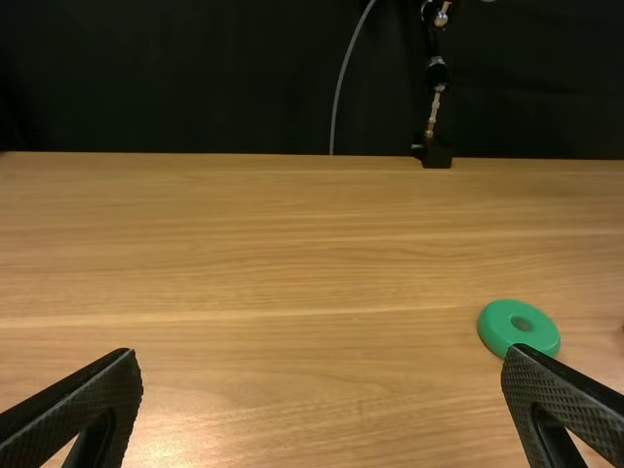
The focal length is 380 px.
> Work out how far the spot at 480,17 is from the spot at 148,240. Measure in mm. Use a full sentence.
The estimated distance from the spot at 148,240 to the spot at 480,17 is 622 mm.
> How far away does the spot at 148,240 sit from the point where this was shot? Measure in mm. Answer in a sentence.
The distance between the camera and the spot at 148,240 comes out to 382 mm.
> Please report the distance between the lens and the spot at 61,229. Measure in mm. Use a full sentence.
Seen from the camera, the spot at 61,229 lies at a depth of 389 mm.
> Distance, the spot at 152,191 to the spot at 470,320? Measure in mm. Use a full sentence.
Between the spot at 152,191 and the spot at 470,320, the distance is 384 mm.
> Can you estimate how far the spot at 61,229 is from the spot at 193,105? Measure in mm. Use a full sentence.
The distance from the spot at 193,105 to the spot at 61,229 is 316 mm.
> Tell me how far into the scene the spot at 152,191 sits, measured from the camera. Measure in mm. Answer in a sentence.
The distance between the camera and the spot at 152,191 comes out to 469 mm.
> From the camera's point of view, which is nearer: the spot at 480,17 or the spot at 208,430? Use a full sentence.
Of the spot at 480,17 and the spot at 208,430, the shallower in depth is the spot at 208,430.
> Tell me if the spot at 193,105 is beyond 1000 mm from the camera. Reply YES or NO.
NO.
